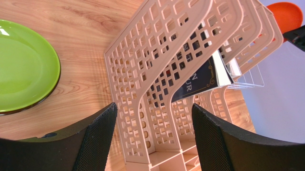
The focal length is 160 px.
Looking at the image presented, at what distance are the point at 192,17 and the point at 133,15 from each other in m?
0.124

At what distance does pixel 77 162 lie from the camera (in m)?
0.073

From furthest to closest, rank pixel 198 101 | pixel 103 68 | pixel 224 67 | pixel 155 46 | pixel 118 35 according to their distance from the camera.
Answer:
pixel 198 101
pixel 103 68
pixel 118 35
pixel 224 67
pixel 155 46

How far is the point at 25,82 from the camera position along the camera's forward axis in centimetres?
24.7

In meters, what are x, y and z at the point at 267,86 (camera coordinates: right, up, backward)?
(0.538, 0.002, -0.732)

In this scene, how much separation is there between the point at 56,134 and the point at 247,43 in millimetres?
312

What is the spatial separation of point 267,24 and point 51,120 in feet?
1.500

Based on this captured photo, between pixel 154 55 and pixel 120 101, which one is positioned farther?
pixel 120 101

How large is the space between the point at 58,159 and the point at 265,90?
2.909ft

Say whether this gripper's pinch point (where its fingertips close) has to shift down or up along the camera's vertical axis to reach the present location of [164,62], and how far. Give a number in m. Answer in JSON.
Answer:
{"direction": "up", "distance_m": 0.054}

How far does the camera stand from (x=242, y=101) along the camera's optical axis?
29.93 inches

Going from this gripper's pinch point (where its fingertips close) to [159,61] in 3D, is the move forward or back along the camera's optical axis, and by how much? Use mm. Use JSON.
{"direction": "forward", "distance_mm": 73}

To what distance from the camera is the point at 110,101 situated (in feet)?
1.127

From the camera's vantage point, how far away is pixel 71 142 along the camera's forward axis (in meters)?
0.068

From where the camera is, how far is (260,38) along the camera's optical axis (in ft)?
1.073

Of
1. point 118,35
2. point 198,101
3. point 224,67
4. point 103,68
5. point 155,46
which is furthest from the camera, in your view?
point 198,101

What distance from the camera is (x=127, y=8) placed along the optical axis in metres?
0.467

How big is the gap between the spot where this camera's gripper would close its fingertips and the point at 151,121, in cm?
23.7

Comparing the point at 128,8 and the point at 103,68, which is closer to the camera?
the point at 103,68

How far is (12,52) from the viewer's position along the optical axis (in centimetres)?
25.2

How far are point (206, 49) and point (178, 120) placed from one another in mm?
232

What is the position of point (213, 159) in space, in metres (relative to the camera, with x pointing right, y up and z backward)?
(0.036, -0.044, -0.092)

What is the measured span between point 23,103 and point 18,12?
0.181 meters

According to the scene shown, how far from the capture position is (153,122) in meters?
0.371

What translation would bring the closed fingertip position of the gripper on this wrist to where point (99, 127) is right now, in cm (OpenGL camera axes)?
(-3.6, -0.8, 4.8)

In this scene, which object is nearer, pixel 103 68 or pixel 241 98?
pixel 103 68

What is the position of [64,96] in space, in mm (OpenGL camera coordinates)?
(-170, -18, -293)
